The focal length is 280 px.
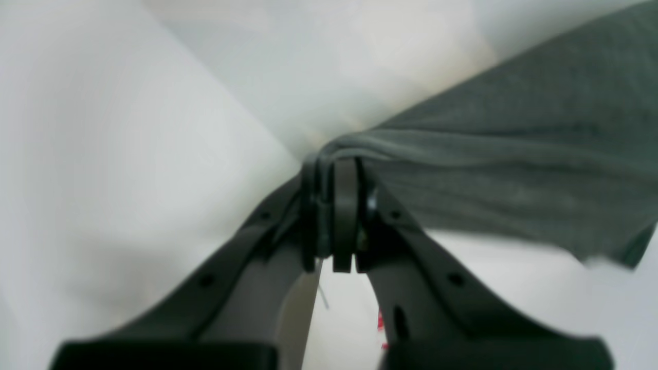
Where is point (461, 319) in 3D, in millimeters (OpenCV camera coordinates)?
(24, 25, 53)

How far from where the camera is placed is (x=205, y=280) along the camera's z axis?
6.4 centimetres

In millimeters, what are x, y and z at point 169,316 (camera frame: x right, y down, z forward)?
(-32, 25, 54)

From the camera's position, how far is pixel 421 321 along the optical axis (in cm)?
6.5

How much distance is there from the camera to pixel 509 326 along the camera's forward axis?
0.05 metres

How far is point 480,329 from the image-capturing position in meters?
0.05

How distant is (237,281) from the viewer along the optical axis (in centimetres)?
6.3

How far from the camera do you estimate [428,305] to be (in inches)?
2.42

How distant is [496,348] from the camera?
0.132 feet

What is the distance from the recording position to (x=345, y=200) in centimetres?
9.6

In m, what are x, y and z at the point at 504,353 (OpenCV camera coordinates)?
(0.025, 0.024, 0.040)

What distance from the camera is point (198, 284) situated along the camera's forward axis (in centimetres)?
6.2
